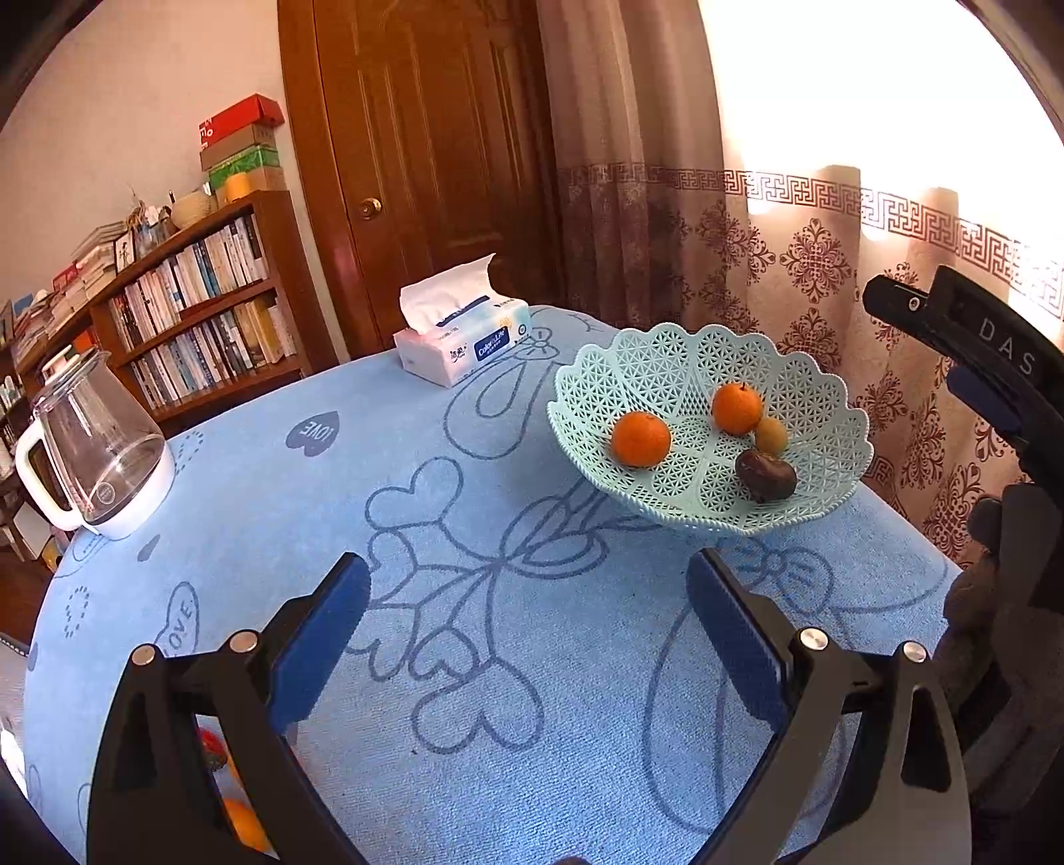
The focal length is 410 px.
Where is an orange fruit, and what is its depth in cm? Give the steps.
Location: (640, 440)
Endpoints: (612, 431), (668, 449)
Span in pixels = sqrt((668 - 612)**2 + (449 - 431)**2) = 59 px
Real span ~ 3.9 cm
Distance = focal length * real span / span in pixels = 410 * 3.9 / 59 = 27.1 cm
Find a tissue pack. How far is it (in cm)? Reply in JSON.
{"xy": [463, 325], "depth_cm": 40.2}
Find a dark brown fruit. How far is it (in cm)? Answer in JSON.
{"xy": [770, 478], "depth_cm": 21.3}
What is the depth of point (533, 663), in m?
0.177
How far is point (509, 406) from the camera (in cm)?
35.5
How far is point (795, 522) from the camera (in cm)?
15.5
